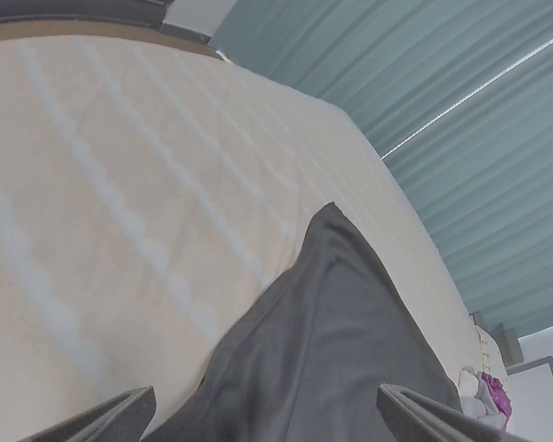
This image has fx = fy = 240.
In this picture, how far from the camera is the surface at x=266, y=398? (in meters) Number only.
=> 0.151
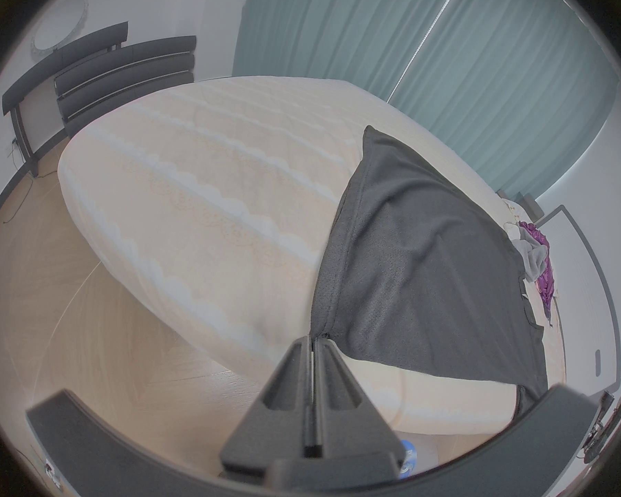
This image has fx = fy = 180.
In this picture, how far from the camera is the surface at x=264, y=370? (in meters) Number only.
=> 0.107
